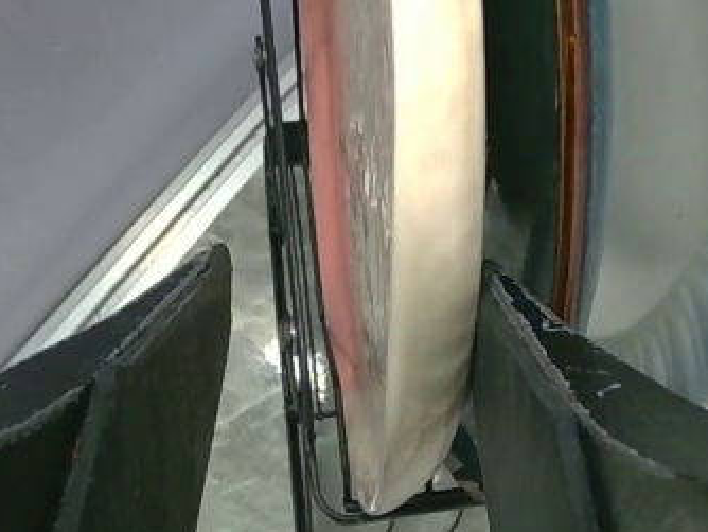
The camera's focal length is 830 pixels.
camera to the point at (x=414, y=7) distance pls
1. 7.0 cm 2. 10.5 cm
2.

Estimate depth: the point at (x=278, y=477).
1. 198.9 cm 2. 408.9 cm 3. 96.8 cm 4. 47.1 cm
4.

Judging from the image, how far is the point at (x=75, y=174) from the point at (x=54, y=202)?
1.8 cm

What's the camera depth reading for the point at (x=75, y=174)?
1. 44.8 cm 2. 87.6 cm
1.

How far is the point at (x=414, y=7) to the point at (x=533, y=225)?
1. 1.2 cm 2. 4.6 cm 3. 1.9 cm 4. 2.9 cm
2.

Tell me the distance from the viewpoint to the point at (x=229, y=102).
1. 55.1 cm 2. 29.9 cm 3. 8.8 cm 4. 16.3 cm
1.

